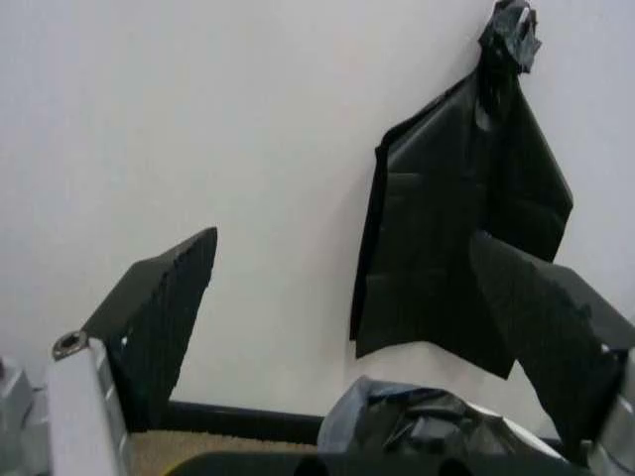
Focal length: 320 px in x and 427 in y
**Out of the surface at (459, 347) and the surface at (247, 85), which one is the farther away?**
The surface at (459, 347) is farther.

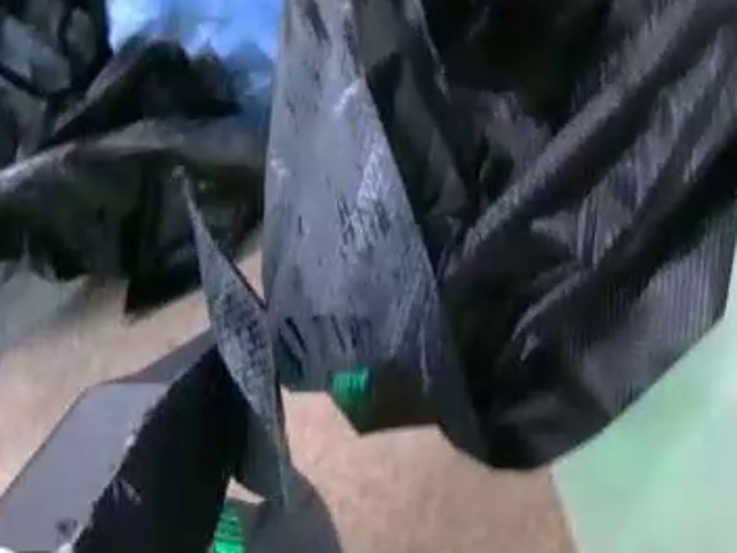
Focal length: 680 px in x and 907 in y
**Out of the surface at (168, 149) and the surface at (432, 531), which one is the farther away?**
The surface at (168, 149) is farther.

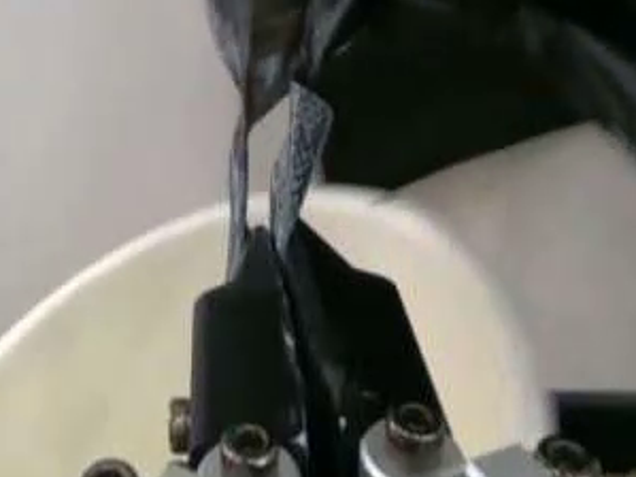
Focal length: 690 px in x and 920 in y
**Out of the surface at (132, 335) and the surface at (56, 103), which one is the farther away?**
The surface at (56, 103) is farther.

